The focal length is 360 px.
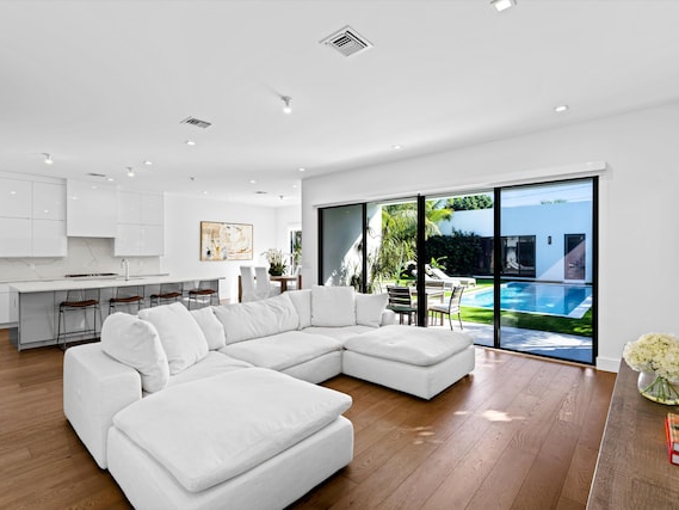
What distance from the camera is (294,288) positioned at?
8432mm

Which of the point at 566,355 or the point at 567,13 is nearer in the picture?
the point at 567,13

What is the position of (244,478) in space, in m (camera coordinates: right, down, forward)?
(-0.41, 0.97, 1.59)

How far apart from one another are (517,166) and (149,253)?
289 inches

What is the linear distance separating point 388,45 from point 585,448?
297 cm

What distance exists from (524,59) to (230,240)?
27.9 ft

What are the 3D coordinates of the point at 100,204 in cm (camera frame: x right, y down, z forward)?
(-463, -98, 721)

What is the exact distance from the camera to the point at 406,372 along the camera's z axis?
10.4 ft

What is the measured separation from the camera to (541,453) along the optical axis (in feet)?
7.50

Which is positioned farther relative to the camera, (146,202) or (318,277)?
(146,202)

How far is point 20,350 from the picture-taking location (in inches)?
193

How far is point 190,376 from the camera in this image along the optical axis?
2.64 m

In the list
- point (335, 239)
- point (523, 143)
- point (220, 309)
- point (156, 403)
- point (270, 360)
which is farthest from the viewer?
point (335, 239)

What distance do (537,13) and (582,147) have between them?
7.58 ft

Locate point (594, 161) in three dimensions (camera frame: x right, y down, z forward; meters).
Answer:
(2.72, -0.99, 3.79)

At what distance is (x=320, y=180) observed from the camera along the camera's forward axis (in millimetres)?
6735

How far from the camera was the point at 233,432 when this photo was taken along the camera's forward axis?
1672 millimetres

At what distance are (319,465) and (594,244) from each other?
3.72m

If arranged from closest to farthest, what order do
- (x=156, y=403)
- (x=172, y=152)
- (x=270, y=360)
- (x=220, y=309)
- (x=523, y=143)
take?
(x=156, y=403) → (x=270, y=360) → (x=220, y=309) → (x=523, y=143) → (x=172, y=152)

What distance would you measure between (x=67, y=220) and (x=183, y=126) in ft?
14.2

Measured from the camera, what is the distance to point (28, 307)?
4.97 meters

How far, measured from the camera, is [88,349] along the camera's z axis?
8.73 feet

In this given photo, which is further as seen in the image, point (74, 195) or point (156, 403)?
point (74, 195)
